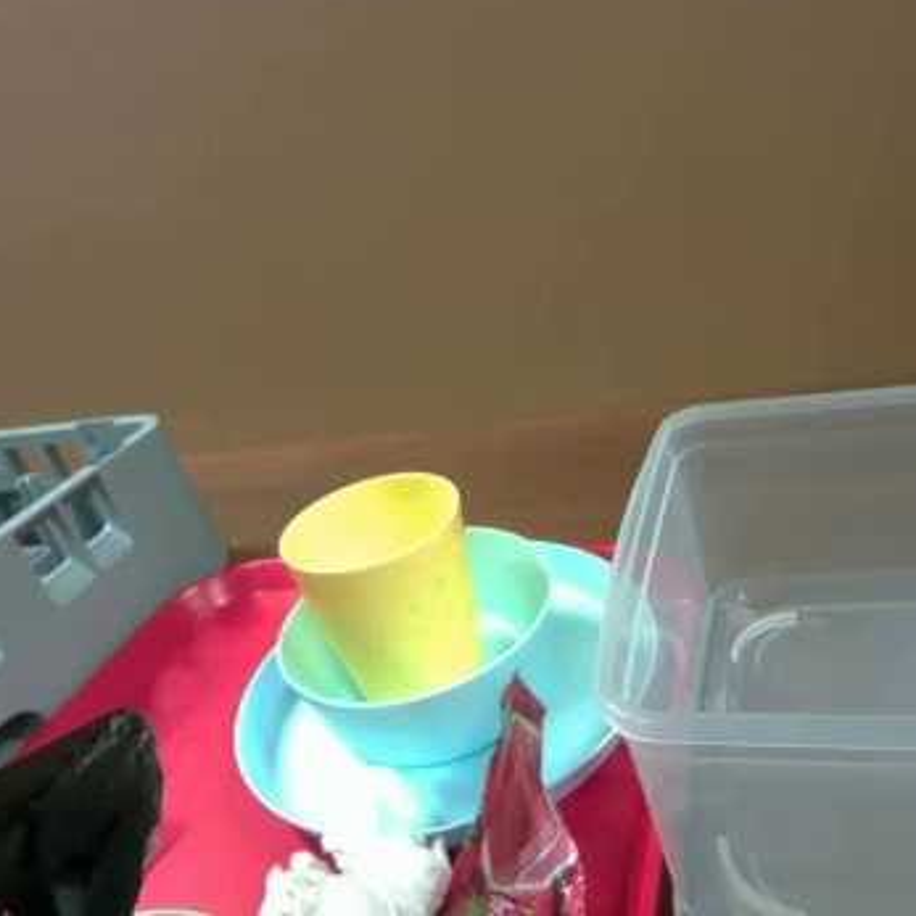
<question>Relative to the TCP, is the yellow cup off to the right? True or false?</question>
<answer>False.</answer>
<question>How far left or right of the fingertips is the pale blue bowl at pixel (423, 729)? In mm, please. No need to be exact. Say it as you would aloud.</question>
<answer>Left fifty-five millimetres.</answer>
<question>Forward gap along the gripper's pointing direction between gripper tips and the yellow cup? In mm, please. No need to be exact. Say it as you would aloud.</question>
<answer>Two hundred millimetres.</answer>
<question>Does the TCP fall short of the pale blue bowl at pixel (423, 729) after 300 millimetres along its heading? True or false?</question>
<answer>False.</answer>
